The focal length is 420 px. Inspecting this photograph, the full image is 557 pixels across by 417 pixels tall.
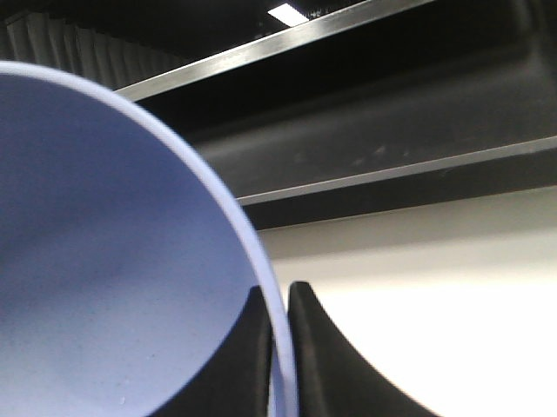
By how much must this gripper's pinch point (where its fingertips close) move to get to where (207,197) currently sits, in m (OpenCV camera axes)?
(-0.023, -0.032, 0.012)

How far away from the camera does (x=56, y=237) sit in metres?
0.151

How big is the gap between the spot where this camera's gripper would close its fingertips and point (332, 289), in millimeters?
252

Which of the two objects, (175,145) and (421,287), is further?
(421,287)

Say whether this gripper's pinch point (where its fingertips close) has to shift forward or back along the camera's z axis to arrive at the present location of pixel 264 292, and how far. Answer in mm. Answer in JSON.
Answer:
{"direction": "back", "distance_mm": 20}

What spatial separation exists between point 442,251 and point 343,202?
0.101 m

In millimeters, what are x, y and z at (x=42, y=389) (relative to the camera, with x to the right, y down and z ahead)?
(-85, 68, 153)

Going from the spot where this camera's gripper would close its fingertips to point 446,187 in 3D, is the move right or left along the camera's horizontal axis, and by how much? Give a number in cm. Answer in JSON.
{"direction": "right", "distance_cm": 10.2}

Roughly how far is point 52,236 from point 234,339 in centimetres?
9.9

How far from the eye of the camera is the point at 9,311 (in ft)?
0.497

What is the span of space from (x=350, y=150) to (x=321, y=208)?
2.38 inches

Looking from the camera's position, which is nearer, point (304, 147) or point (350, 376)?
point (350, 376)

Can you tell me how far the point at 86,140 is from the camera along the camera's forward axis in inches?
4.95

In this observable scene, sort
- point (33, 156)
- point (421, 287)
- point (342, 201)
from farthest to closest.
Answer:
point (421, 287) > point (342, 201) > point (33, 156)

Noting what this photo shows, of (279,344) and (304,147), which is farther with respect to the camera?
(304,147)

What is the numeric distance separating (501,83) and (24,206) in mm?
289

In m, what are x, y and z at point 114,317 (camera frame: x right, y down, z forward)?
(-0.058, 0.041, 0.147)

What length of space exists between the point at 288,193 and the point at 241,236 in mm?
191

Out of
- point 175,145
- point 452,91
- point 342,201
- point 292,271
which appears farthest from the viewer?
point 292,271

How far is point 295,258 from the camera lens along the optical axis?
1.246ft

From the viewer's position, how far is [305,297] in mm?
103

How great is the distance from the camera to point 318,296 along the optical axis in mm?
365

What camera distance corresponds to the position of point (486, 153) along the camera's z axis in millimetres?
242

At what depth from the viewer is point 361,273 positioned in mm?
354

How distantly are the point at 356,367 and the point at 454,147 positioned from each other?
0.825 feet

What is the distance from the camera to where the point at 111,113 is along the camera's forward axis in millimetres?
118

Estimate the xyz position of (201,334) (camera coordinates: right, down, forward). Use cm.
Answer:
(-2.7, 4.5, 14.2)
